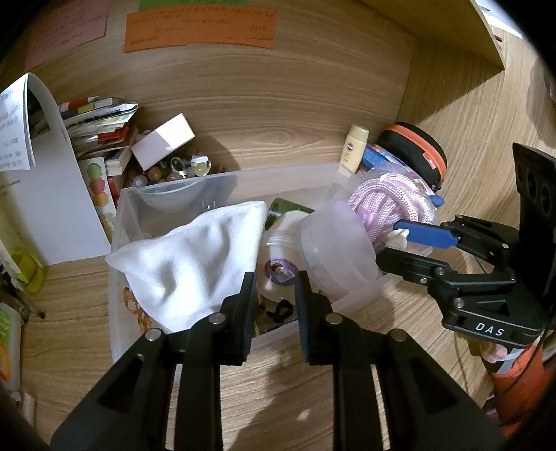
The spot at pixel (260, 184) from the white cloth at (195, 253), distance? 14.1 cm
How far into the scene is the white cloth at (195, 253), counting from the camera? 10.3 cm
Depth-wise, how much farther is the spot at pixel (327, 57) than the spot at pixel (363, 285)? 13.2 cm
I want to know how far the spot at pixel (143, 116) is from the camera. 21.8 cm
